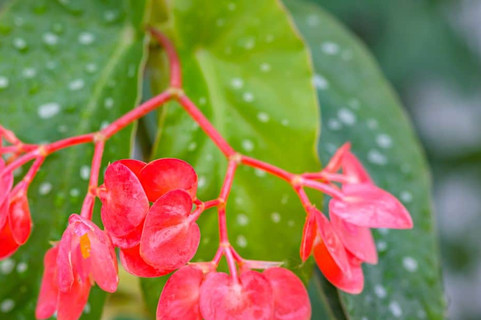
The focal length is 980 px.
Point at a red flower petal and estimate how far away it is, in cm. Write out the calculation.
Location: (371, 208)
Edge pixels: (332, 199), (411, 218)
Size in the image = √((411 − 332)² + (218 − 199)²) = 81 px
Real size ≈ 1.6 cm
Distance = focal length × real size / size in the image = 980 × 1.6 / 81 = 19.4 cm
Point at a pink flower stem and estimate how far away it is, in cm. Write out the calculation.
Location: (224, 218)
Edge pixels: (230, 157), (235, 283)
Size in the image = √((235 − 230)² + (283 − 157)²) = 126 px
Real size ≈ 2.5 cm
Distance = focal length × real size / size in the image = 980 × 2.5 / 126 = 19.4 cm
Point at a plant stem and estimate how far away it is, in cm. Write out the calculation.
Location: (171, 57)
Edge pixels: (152, 27), (181, 88)
Size in the image = √((181 − 152)² + (88 − 27)²) = 68 px
Real size ≈ 1.6 cm
Distance = focal length × real size / size in the image = 980 × 1.6 / 68 = 23.1 cm
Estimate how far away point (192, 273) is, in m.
0.18
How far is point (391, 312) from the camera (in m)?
0.23
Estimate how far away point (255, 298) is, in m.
0.18
